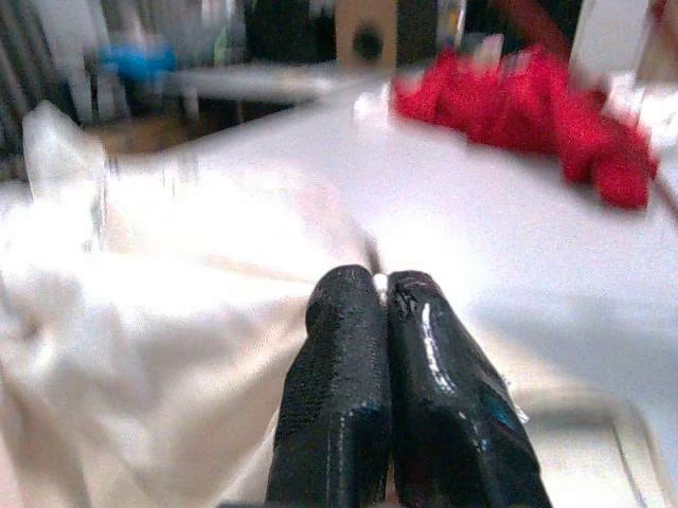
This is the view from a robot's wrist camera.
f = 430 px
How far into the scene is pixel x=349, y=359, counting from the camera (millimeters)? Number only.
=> 62
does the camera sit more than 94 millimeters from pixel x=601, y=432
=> Yep
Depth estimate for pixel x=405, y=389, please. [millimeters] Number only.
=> 62
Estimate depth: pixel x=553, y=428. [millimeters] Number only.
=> 213
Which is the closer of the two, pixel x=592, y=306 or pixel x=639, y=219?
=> pixel x=592, y=306
